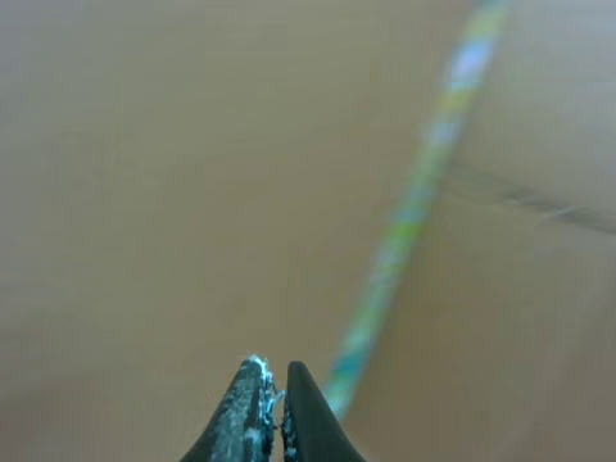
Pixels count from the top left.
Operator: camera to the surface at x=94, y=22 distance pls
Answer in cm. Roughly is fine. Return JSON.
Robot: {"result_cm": 20}
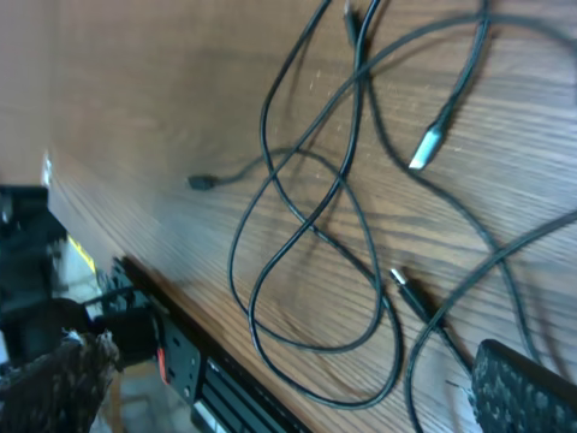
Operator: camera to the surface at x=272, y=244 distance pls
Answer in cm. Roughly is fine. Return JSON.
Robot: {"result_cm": 35}
